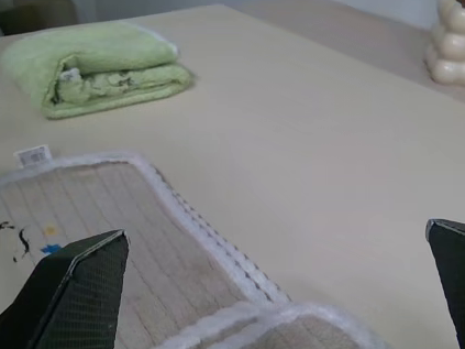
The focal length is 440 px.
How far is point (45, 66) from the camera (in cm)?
39.9
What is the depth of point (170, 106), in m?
0.437
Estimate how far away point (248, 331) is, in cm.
21.0
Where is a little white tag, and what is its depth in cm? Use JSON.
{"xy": [32, 154], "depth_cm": 34.9}
